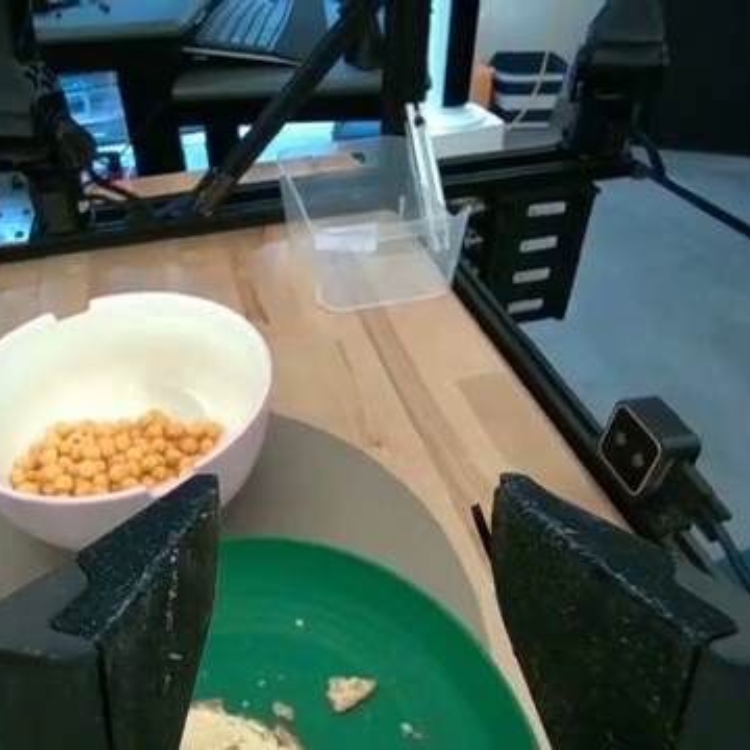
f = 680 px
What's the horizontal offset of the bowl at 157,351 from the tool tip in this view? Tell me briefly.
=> Looks like 9.9 centimeters to the left.
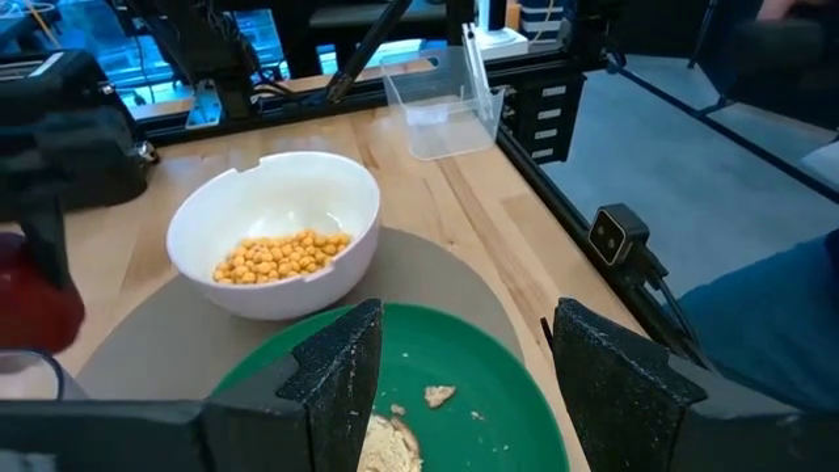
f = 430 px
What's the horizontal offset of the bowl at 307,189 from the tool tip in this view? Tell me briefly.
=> Looks like 13.3 centimeters to the left.
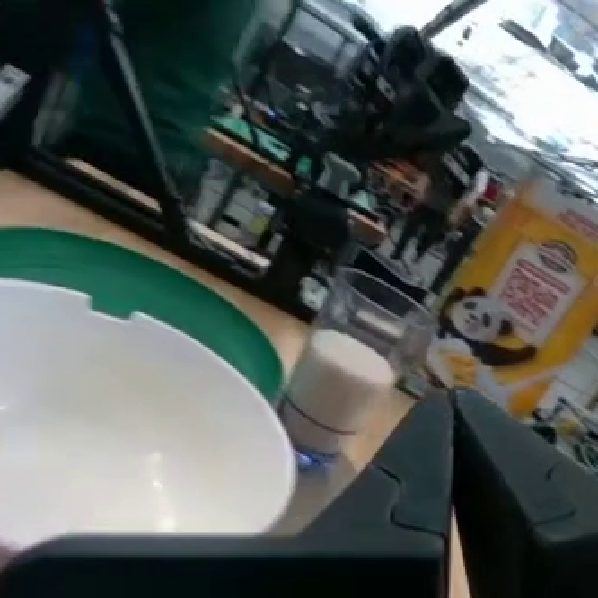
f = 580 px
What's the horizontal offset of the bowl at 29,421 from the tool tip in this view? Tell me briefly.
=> Looks like 19.7 centimeters to the left.
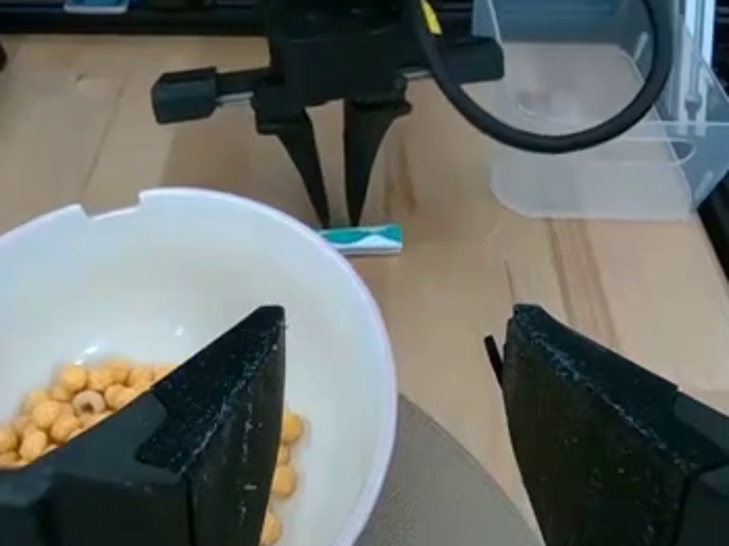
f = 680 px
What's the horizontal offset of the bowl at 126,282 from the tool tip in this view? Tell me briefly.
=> Looks like 9.9 centimeters to the left.
